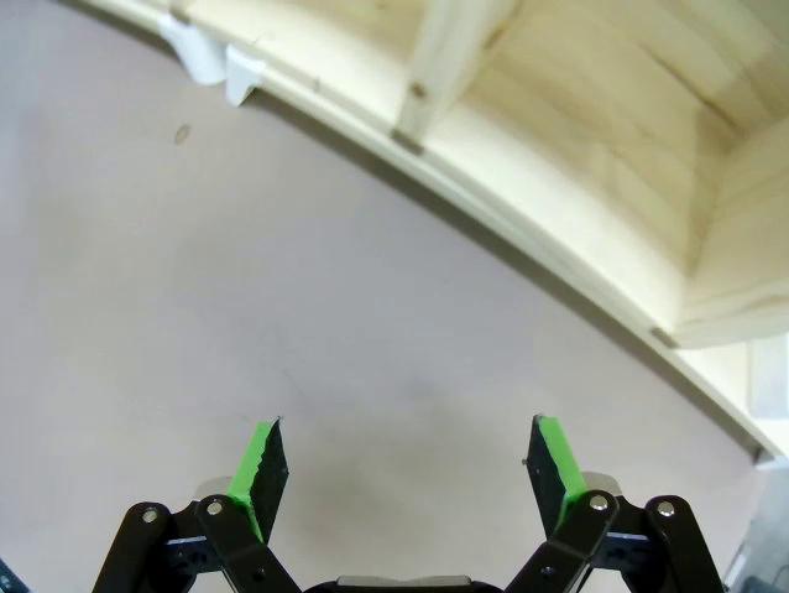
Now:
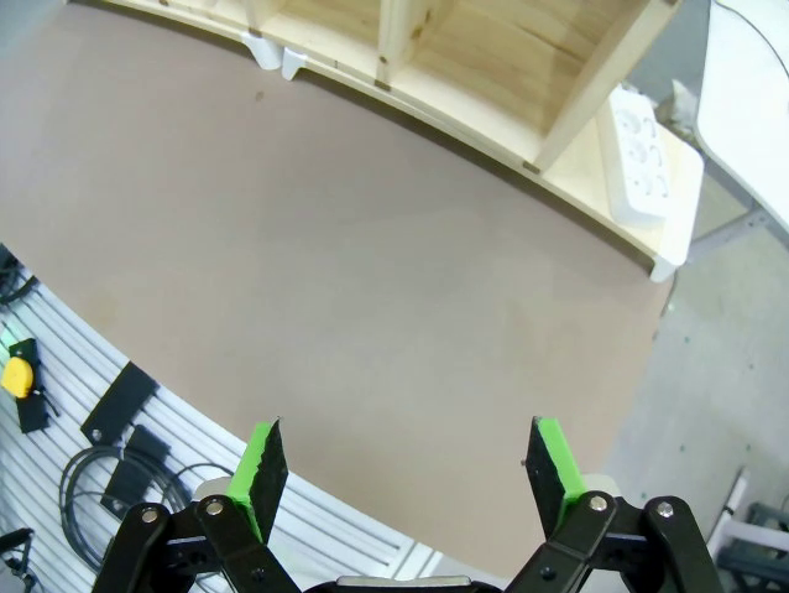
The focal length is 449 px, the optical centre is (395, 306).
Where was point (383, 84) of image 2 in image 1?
[410, 141]
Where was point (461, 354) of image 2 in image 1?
out of view
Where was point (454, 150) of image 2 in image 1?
[522, 267]
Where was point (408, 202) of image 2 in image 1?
[435, 371]
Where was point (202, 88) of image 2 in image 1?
[98, 113]
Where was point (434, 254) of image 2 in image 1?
[472, 470]
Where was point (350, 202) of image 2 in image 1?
[328, 366]
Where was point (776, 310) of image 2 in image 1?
out of view
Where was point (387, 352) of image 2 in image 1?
out of view
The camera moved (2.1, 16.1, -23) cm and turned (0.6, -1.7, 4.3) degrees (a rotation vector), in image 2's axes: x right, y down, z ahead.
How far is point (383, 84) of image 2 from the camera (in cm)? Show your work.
In image 1: (410, 141)
Lens distortion: too large to triangulate
Depth ≈ 46.2 cm
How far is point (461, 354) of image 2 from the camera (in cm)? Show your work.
In image 1: out of view, so can't triangulate
Depth ≈ 47.8 cm
